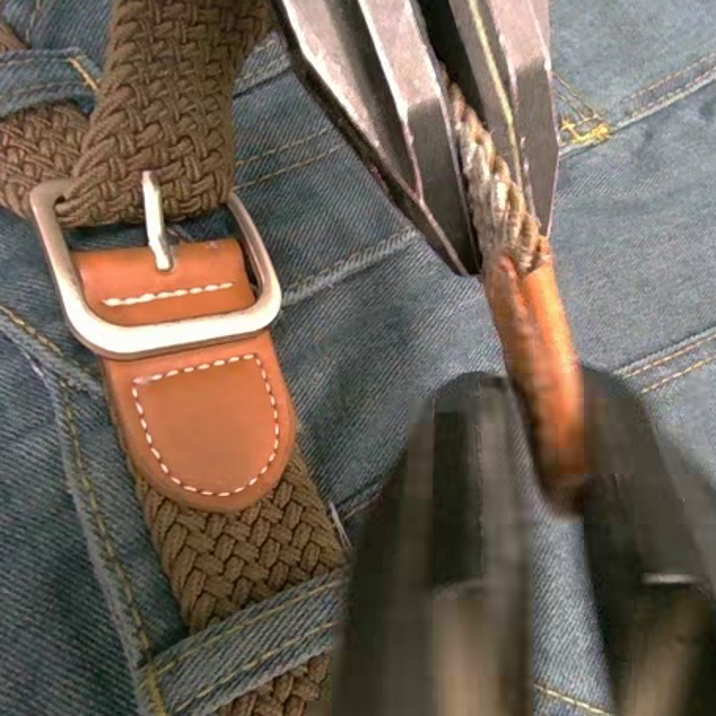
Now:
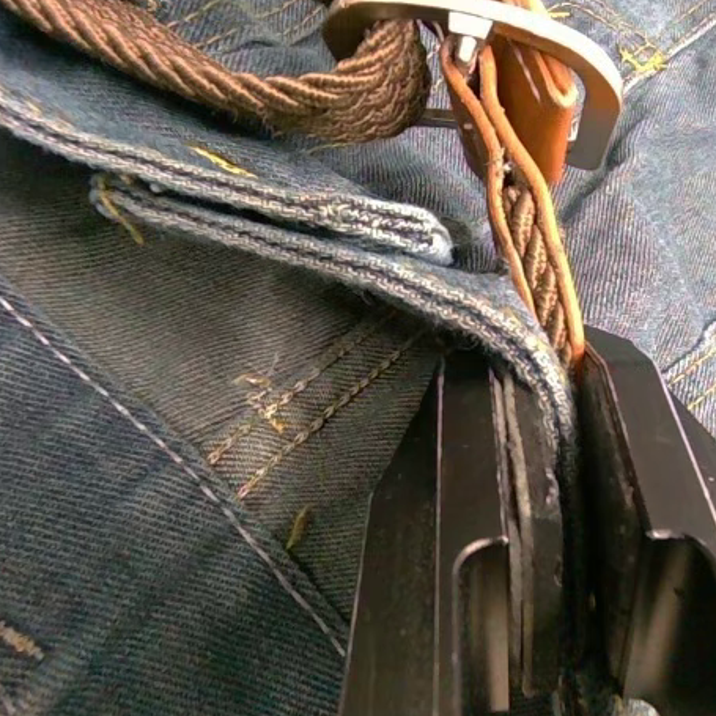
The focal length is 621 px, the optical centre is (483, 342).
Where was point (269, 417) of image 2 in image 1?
moved
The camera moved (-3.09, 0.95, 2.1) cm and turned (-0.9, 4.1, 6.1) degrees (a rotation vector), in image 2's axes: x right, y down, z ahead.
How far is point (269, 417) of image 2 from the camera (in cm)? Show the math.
Match in image 1: it moved, so can't triangulate
Estimated depth ≈ 9.8 cm
